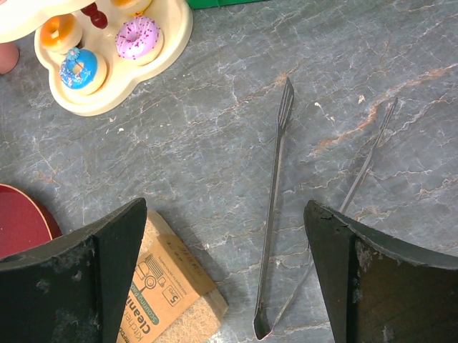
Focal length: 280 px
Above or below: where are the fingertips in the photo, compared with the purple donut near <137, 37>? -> below
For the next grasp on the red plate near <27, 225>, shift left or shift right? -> left
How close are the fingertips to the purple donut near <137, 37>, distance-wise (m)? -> 0.336
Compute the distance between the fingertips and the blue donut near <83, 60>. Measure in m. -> 0.371
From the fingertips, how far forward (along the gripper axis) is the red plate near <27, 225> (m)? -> 0.119
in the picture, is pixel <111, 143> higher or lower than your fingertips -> higher
